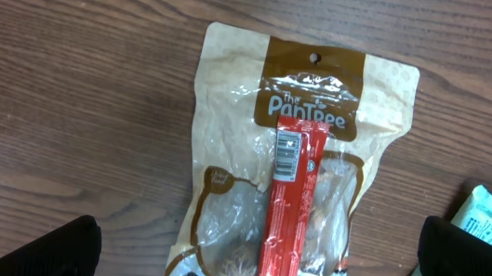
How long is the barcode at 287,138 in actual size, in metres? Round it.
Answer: 0.03
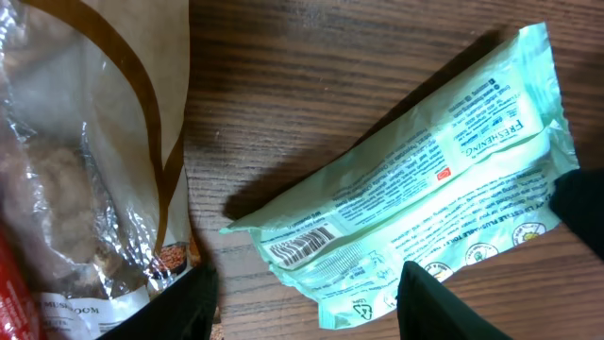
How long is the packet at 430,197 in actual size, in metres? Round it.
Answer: 0.12
